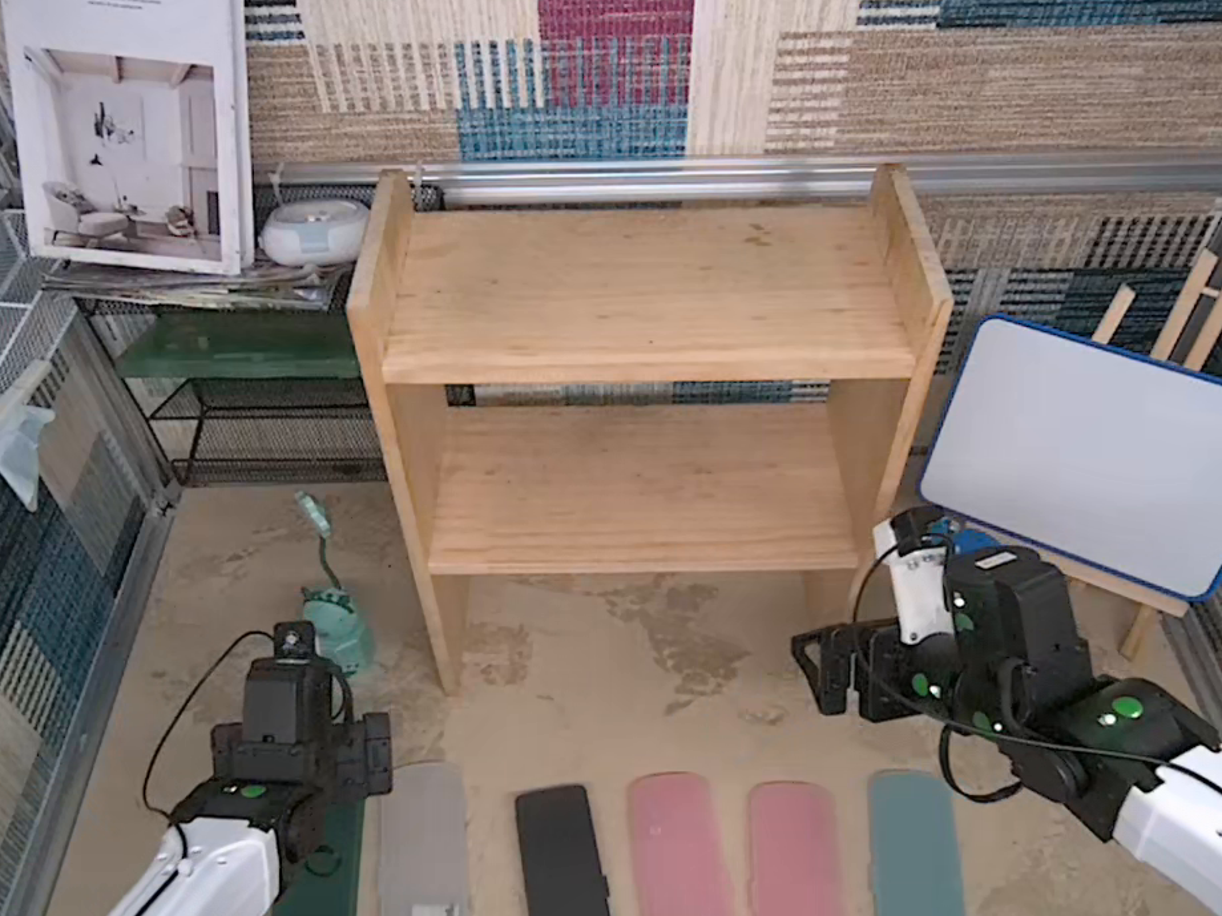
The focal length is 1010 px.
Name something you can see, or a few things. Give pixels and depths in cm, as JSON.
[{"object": "black pencil case", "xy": [569, 891], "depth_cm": 88.5}, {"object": "blue framed whiteboard", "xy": [1033, 408], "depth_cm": 96.9}, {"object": "wooden shelf unit", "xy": [552, 388], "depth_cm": 118.5}, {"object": "black wire rack green top", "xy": [237, 398], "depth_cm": 117.1}]
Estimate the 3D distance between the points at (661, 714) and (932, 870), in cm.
29.2
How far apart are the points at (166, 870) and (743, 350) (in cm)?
49.0
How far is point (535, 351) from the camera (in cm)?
71.2
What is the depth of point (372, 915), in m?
0.881
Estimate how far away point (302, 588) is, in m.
0.993
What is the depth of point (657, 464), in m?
0.948
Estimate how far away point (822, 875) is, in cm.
91.9
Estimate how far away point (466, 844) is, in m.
0.936
